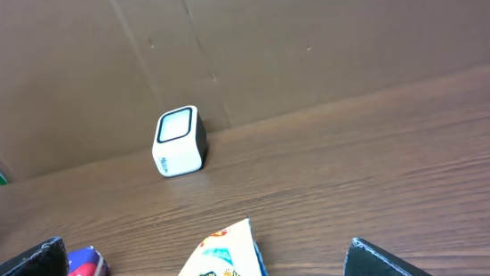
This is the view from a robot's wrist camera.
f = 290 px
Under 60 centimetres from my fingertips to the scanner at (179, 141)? yes
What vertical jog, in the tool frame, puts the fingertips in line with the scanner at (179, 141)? down: 13.7 centimetres
